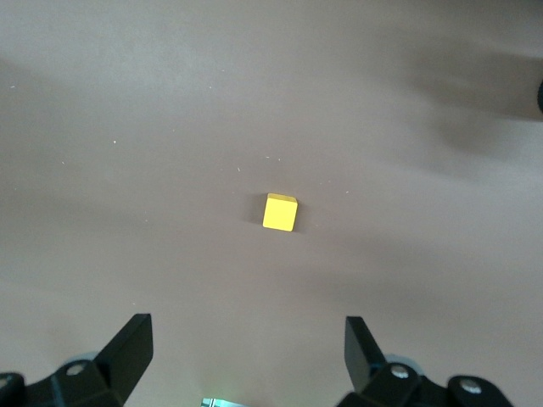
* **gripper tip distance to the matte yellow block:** 0.38 metres
